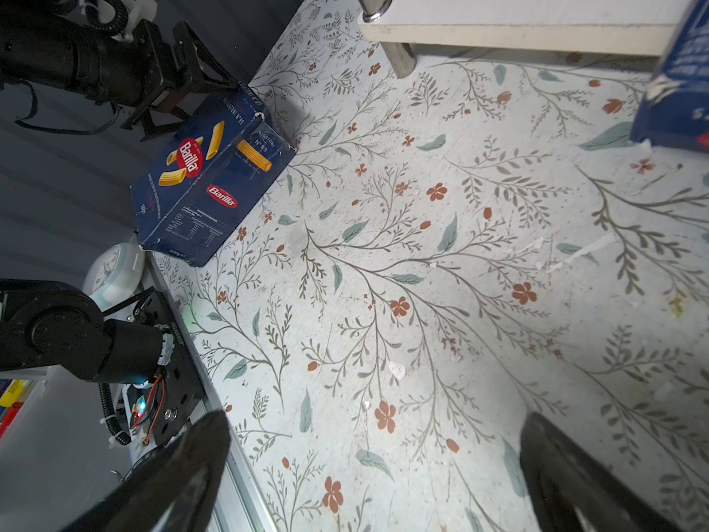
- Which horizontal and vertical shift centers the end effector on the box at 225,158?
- Left by 170 mm, up by 36 mm
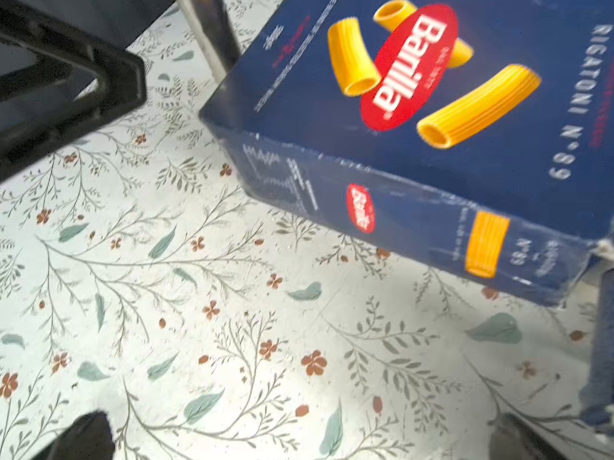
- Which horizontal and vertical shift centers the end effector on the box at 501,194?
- Right by 80 mm, up by 26 mm
